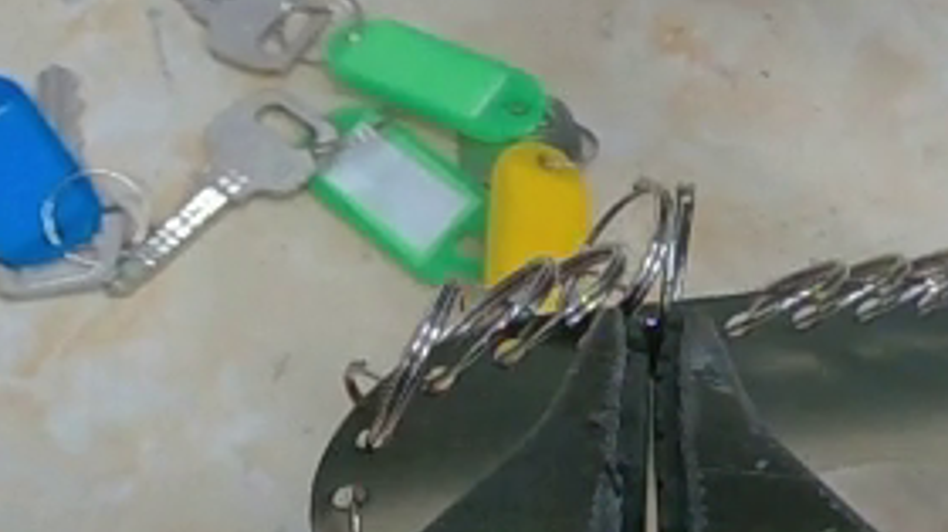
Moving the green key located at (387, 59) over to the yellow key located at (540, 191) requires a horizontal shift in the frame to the right.
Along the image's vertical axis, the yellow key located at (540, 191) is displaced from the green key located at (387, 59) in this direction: down.
